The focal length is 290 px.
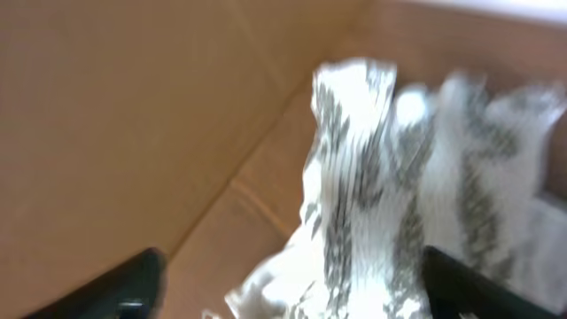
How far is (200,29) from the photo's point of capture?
0.852ft

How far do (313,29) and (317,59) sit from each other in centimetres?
4.2

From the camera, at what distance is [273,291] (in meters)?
0.253

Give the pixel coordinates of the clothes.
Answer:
(381, 195)

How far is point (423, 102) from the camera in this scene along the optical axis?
276mm

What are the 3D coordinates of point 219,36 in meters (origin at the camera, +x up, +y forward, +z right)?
(0.119, 0.276, -0.063)

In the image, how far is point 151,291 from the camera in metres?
0.087

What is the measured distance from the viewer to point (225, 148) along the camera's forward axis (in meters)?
0.345

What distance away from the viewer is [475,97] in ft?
0.861

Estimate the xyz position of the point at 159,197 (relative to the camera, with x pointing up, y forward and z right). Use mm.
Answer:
(-39, 308, -135)

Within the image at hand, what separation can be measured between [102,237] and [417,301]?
0.291 m

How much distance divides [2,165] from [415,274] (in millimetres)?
312

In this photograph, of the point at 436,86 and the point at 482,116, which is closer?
the point at 482,116

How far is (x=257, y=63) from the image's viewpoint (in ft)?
1.062

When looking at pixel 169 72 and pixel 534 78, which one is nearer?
pixel 169 72

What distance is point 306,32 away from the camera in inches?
14.01

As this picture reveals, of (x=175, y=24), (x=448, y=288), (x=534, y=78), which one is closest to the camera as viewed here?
(x=448, y=288)

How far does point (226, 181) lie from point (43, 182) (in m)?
0.181
